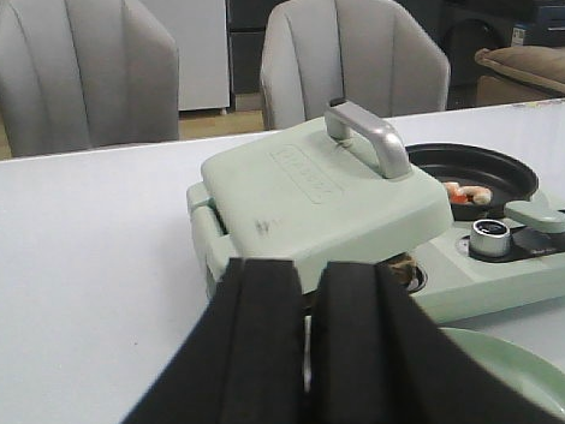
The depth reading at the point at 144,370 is 0.48 meters.
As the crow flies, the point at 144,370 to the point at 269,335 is 0.41 meters.
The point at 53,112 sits 1.64 meters from the camera.
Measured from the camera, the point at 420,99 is 1.44 meters away.
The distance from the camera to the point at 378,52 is 1.46 meters.
